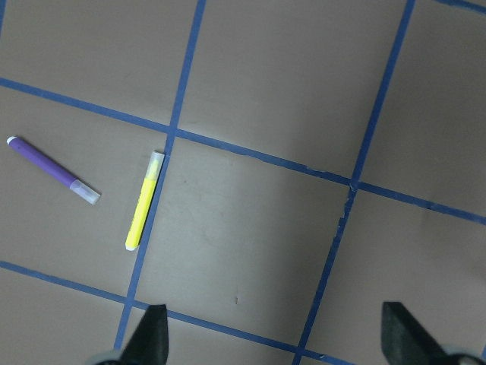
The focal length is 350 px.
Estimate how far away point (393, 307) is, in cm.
13.6
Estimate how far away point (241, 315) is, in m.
0.478
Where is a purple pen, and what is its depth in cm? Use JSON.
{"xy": [16, 142], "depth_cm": 44.4}
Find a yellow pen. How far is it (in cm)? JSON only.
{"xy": [156, 161], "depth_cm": 44.5}
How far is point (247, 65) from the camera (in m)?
0.434
